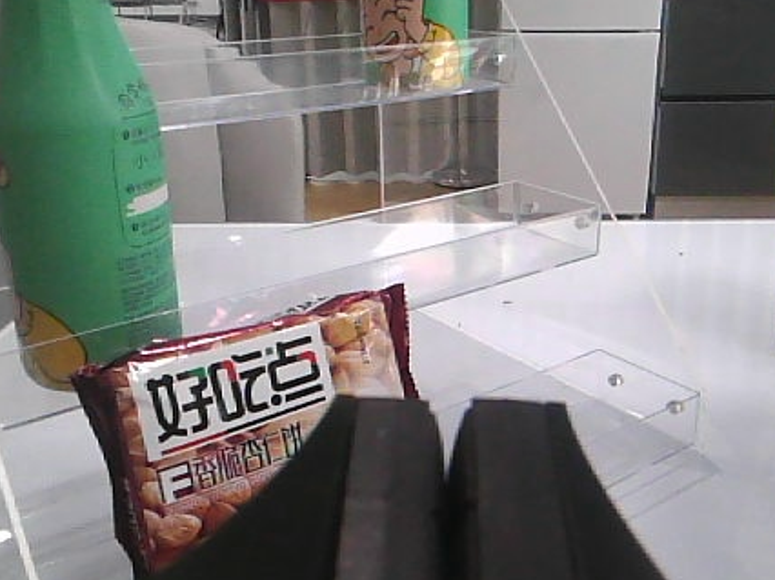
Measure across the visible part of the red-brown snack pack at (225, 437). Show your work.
Real size: about 13.1 cm
Opposite edges: (110, 470), (414, 383)
Size in pixels = sqrt((414 - 110)^2 + (470 - 383)^2) = 316 px
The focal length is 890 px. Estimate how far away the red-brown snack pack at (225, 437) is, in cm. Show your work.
Depth = focal length * real size / size in pixels = 890 * 13.1 / 316 = 36.9 cm
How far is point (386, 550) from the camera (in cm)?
8.3
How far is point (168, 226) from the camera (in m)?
0.376
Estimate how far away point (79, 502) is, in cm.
46.9
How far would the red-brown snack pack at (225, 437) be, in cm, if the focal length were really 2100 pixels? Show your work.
Depth = focal length * real size / size in pixels = 2100 * 13.1 / 316 = 87.1 cm
